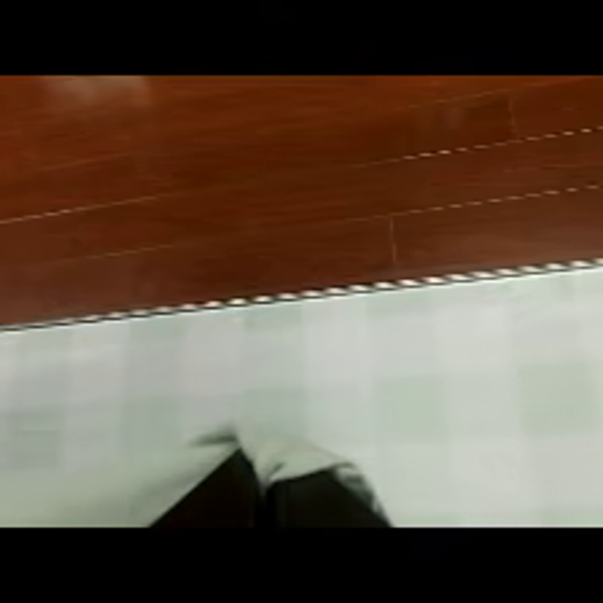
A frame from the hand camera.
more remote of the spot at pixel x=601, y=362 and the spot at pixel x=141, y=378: The spot at pixel x=141, y=378.
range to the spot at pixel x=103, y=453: 391 mm.
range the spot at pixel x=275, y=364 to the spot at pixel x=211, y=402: 47 mm.
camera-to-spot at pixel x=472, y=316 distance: 374 mm.
